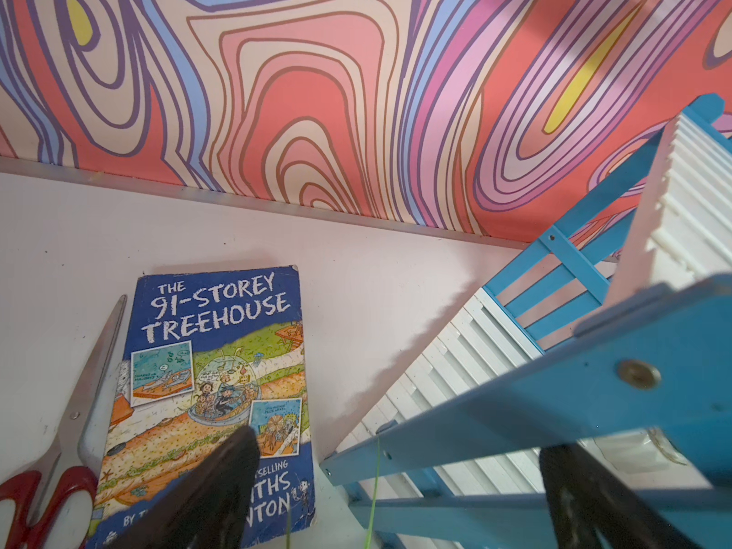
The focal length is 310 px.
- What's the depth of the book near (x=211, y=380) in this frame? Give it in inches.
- Around 10.0in.
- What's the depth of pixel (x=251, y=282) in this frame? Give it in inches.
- Around 11.7in.
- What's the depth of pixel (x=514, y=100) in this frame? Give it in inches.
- Around 13.8in.
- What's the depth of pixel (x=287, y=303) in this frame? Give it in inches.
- Around 11.6in.
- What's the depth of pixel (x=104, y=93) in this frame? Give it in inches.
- Around 11.9in.
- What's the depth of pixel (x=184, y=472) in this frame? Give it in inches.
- Around 8.8in.
